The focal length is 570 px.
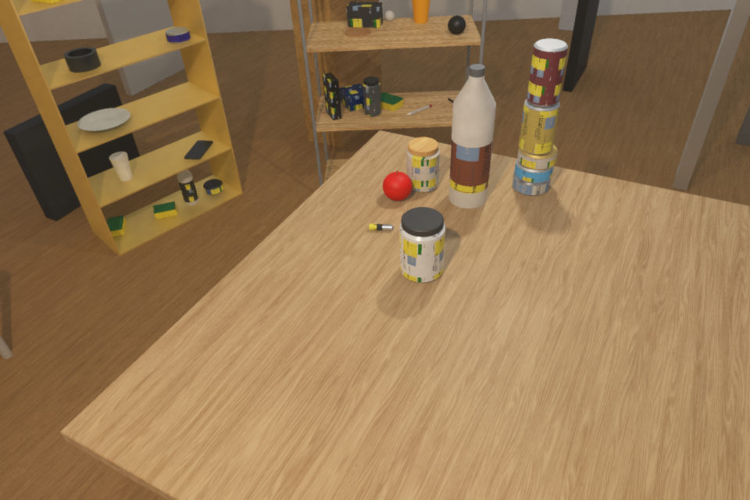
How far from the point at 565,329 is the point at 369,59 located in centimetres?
213.3

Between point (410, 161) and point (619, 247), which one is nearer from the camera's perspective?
point (619, 247)

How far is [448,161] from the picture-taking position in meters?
1.450

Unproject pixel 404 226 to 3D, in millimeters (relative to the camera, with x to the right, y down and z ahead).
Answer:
(54, -44, 1036)

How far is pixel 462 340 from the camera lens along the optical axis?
38.63 inches

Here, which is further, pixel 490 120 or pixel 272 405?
pixel 490 120

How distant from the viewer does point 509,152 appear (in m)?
2.689

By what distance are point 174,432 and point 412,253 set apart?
500 mm

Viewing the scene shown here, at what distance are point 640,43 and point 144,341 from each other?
352.0 cm

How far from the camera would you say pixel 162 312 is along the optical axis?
1.949 metres

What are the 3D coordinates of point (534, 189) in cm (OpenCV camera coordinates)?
(36.6, -13.9, 129.6)

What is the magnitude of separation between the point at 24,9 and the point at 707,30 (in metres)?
4.010

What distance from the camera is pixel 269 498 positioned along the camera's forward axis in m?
0.775

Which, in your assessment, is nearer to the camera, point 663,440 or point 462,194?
point 663,440

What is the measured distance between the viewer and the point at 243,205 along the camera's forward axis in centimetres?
243.8

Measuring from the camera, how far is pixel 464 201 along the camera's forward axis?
1276 mm

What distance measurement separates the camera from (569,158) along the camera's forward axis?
8.619 feet
